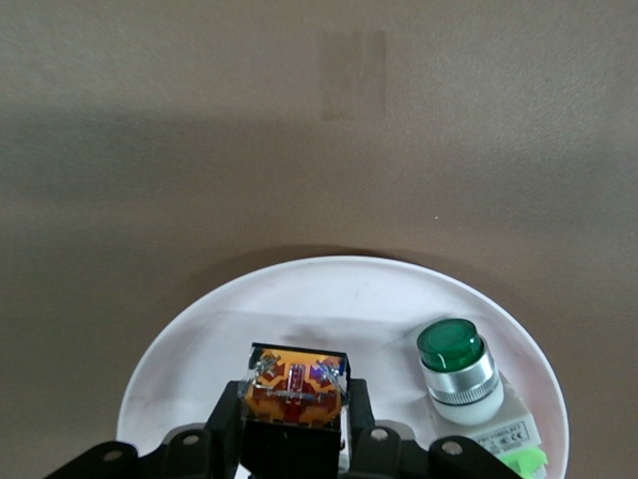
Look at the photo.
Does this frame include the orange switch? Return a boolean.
True

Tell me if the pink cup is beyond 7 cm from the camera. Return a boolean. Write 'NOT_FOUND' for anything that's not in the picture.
NOT_FOUND

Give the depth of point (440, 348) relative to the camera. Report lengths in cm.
14.9 cm

